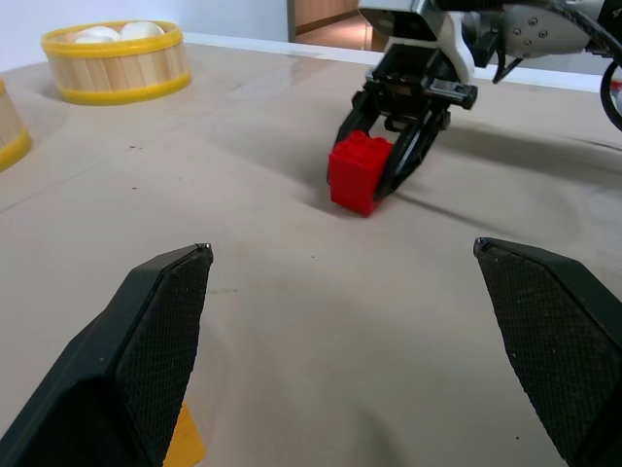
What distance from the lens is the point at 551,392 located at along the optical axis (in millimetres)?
71

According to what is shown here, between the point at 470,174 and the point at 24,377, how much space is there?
0.976 ft

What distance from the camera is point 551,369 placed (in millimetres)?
72

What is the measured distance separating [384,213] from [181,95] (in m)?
0.342

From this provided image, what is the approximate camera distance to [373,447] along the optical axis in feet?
0.445

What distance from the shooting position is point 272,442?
0.138 metres

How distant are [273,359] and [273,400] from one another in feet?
0.062

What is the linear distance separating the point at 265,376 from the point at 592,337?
0.125 metres

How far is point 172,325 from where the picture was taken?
0.075 meters

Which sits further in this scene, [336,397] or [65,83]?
[65,83]

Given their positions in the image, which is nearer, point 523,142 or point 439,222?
point 439,222

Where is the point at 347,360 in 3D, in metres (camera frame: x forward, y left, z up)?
(0.165, -0.016, -0.055)

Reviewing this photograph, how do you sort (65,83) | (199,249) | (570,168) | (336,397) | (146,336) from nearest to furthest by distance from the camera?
(146,336)
(199,249)
(336,397)
(570,168)
(65,83)

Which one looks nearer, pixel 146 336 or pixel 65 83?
pixel 146 336

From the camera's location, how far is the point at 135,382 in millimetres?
61

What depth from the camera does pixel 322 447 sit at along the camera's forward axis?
13.6 centimetres

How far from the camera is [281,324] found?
0.182m

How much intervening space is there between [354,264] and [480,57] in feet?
0.617

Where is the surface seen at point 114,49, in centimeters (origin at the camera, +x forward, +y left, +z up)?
(41.1, 21.3, 20.0)

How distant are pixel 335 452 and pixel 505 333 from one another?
80 mm

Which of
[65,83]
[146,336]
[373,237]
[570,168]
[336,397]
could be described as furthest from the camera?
[65,83]

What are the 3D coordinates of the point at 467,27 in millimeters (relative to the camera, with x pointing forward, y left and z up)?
(263, -108, 142)

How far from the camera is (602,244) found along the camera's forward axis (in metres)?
0.226
